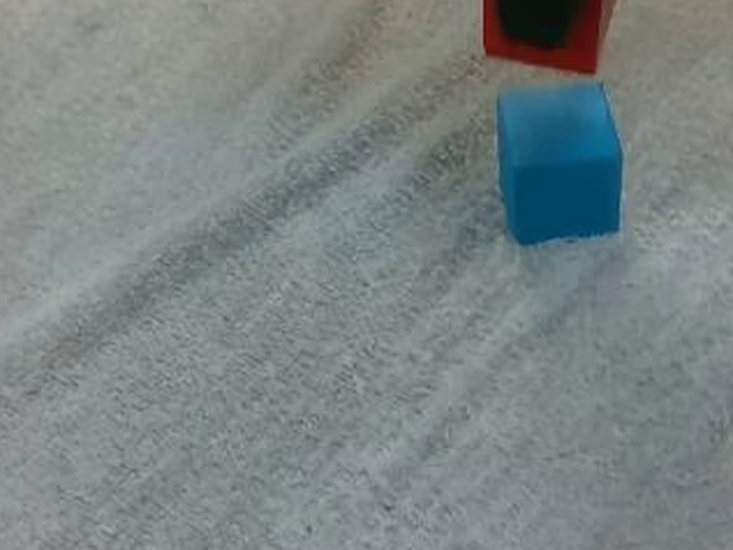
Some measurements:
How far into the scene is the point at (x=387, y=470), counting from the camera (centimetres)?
41.1 cm
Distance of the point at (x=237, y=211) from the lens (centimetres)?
49.1 cm
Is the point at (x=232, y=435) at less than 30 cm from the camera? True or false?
false
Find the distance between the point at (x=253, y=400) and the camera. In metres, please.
0.433 m
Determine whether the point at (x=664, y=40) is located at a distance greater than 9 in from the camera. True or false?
true
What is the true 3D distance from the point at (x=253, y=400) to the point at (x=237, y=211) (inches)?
3.3 in
